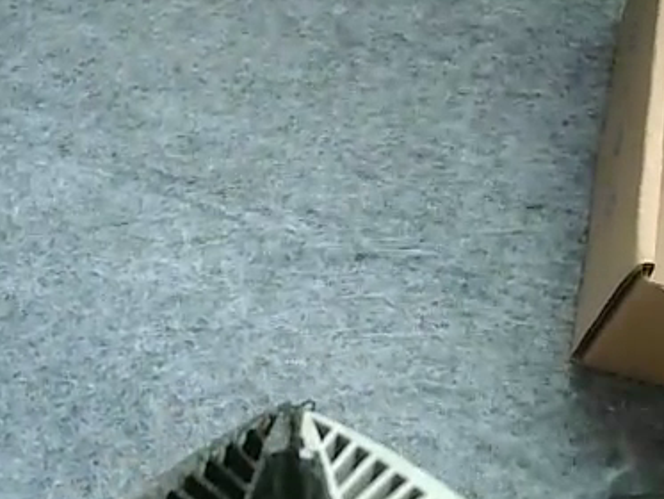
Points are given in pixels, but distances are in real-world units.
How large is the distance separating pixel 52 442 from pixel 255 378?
56 mm

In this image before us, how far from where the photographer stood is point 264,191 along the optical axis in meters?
0.260

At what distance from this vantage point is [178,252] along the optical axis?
247 mm

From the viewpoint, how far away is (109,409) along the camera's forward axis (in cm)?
21.8

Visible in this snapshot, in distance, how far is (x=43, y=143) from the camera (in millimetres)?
269

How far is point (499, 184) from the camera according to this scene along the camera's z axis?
0.866ft

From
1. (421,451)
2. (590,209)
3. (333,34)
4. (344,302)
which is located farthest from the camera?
(333,34)

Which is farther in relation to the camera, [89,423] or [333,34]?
[333,34]

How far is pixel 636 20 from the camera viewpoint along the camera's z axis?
0.885 feet

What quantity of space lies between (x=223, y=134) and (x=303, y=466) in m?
0.175

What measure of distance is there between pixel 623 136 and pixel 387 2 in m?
0.115

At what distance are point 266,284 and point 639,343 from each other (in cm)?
10.6

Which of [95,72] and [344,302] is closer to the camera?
[344,302]

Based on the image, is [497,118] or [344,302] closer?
[344,302]

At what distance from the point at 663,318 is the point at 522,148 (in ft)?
0.311

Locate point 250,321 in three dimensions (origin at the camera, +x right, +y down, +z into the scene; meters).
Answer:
(-0.024, 0.021, 0.234)

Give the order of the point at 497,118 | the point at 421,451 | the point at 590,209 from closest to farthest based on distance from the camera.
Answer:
the point at 421,451, the point at 590,209, the point at 497,118

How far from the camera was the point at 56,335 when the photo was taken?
230 mm

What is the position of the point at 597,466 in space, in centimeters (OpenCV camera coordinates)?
(7.1, 5.8, 21.2)

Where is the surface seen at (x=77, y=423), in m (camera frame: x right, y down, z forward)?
(-0.069, 0.047, 0.216)

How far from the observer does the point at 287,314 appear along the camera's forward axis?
9.26 inches

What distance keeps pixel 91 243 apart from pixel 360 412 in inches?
3.86

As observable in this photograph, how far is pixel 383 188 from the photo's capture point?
0.860ft
